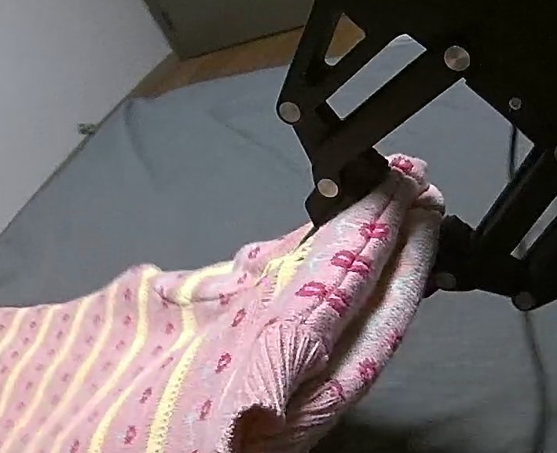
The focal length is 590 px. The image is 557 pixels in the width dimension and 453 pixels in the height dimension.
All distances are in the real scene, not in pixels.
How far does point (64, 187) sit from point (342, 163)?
644mm

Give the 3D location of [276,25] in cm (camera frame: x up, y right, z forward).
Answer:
(90.0, 0.8, 255.0)

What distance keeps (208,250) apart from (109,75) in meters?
2.22

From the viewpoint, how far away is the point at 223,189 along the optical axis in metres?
0.59

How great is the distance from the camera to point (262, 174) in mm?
592

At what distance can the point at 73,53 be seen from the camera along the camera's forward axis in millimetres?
2345

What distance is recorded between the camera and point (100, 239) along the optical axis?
0.61m

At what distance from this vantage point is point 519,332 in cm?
34.2

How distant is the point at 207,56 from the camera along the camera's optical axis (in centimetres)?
274.0

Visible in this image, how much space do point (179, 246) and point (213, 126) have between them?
9.02 inches

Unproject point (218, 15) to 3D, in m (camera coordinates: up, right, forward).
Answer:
(0.973, -0.249, 2.593)

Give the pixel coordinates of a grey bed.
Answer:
(188, 141)

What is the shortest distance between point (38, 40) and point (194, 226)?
199.2cm

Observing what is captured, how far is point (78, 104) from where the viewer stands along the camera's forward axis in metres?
2.37

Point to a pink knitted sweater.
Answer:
(78, 393)

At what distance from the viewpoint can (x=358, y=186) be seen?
0.19 metres
